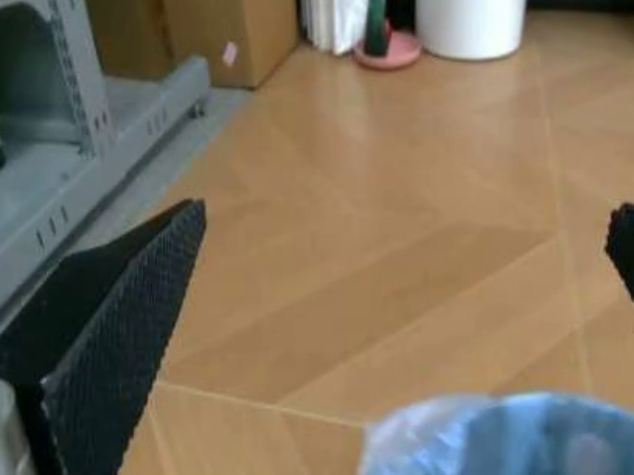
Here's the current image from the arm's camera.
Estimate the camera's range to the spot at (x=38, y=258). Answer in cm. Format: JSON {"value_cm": 89.7}
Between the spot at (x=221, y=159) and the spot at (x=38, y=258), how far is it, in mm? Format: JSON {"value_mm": 421}
